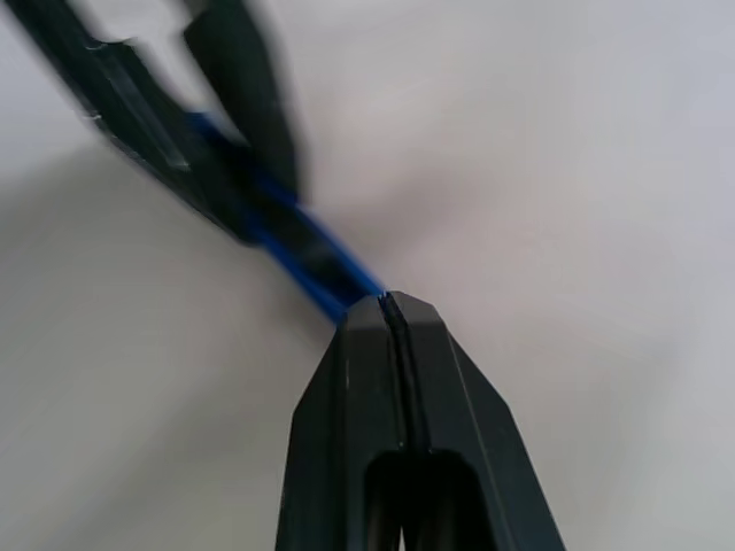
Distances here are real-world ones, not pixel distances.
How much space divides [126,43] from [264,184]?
0.046 metres

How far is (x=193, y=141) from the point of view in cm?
11.2

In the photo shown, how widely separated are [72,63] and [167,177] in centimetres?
3.0

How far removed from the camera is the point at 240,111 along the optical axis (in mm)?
118

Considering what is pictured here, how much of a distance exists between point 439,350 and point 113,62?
0.093 metres

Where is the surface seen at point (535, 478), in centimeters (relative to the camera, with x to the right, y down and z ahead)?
(2.2, 2.6, 5.8)

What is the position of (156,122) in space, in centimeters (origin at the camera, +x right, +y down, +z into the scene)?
(-4.8, -3.6, 10.6)

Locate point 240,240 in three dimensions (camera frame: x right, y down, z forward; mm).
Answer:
(-32, -9, 121)

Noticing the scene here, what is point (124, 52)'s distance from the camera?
10.0 centimetres

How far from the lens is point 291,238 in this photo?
12.3 centimetres

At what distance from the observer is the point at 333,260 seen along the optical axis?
117 millimetres

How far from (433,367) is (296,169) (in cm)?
8.0

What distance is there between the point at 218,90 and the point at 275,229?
0.038 meters

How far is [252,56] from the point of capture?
0.115m

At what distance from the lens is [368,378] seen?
2.51 inches

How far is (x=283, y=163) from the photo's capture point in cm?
12.5

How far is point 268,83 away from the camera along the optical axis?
4.67 inches

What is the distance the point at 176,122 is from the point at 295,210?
0.121 ft
